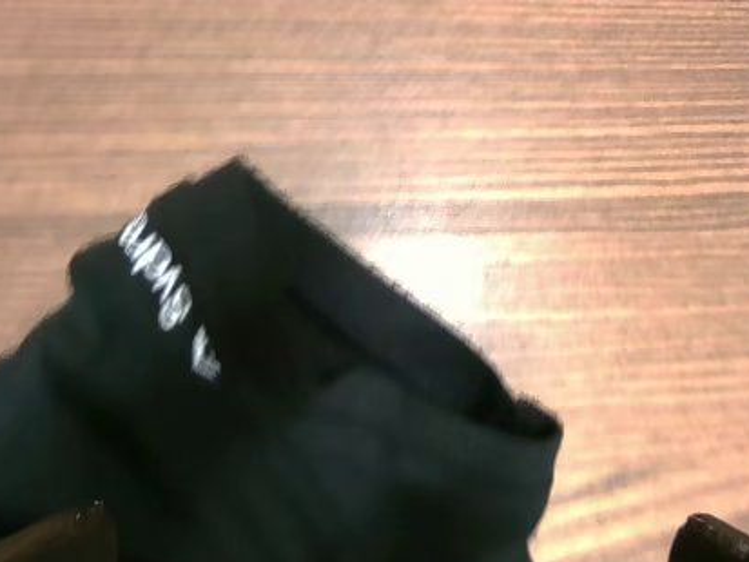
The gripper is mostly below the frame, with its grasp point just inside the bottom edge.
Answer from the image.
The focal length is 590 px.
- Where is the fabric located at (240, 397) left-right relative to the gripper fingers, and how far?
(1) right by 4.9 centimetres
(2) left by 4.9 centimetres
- (2) left by 4.9 centimetres
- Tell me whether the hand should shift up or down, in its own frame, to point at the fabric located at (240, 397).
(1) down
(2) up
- (1) down
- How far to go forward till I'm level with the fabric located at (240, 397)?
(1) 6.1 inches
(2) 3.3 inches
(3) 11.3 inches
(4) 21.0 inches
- (2) 3.3 inches
